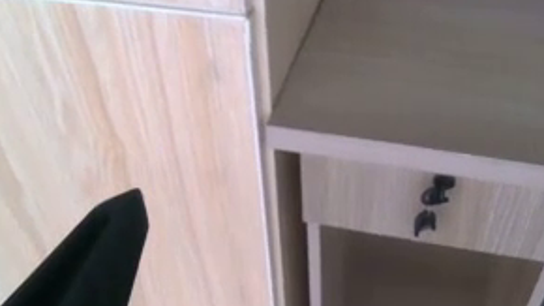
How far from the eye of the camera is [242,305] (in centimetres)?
80.6

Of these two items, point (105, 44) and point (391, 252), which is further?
point (391, 252)

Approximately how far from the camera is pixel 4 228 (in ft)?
2.75

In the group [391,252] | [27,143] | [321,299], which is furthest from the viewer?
[391,252]

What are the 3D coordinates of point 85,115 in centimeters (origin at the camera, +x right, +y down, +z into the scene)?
(-18.9, -3.6, 65.0)

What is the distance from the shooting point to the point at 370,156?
0.58 metres

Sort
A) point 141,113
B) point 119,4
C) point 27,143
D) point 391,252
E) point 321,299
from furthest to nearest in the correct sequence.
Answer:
point 391,252 → point 321,299 → point 27,143 → point 141,113 → point 119,4

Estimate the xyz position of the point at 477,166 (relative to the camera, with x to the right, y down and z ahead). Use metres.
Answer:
(0.192, 0.013, 0.553)

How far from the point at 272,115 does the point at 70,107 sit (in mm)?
213

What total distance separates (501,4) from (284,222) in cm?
36.8

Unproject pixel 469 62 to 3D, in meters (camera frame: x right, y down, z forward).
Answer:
(0.214, -0.095, 0.654)

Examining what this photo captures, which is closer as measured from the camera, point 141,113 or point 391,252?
point 141,113

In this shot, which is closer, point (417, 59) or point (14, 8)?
point (14, 8)

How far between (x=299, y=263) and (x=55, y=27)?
1.353 feet

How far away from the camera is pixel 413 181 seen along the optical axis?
0.59 m

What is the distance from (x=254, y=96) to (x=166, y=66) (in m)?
0.09

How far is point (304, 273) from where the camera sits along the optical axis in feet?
2.77

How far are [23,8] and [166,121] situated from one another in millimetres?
159

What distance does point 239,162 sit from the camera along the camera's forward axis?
0.63m

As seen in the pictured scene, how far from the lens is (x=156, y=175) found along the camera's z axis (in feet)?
2.24

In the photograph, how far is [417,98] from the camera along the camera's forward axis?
2.017ft

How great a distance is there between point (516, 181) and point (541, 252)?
0.12m

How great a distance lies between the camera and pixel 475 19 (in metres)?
0.71
